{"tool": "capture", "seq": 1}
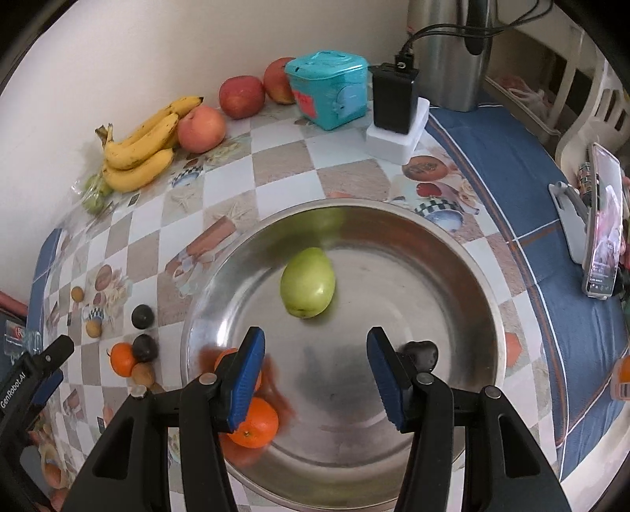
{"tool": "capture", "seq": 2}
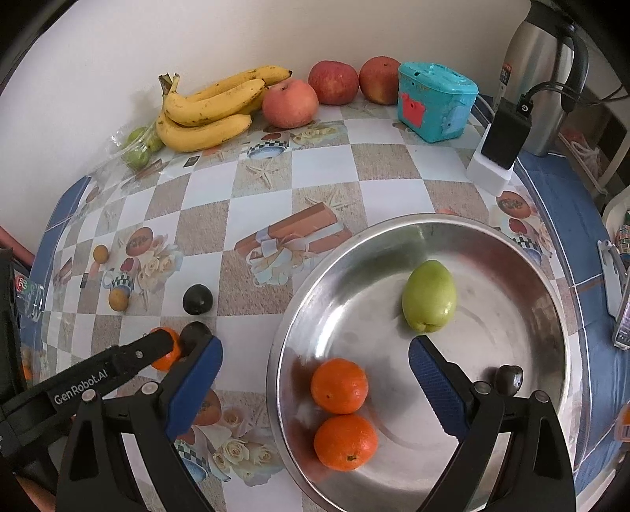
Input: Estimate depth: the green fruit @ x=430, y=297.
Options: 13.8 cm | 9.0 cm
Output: 13.8 cm
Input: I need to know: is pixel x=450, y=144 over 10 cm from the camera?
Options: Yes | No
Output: Yes
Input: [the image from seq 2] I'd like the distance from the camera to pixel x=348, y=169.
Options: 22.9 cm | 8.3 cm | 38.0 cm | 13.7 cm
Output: 22.9 cm
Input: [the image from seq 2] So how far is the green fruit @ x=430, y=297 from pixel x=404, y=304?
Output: 1.9 cm
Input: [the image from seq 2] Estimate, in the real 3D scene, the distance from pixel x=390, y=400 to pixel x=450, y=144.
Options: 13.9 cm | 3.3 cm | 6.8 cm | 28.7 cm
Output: 28.7 cm
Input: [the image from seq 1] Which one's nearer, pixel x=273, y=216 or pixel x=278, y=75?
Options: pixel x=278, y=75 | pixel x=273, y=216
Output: pixel x=273, y=216
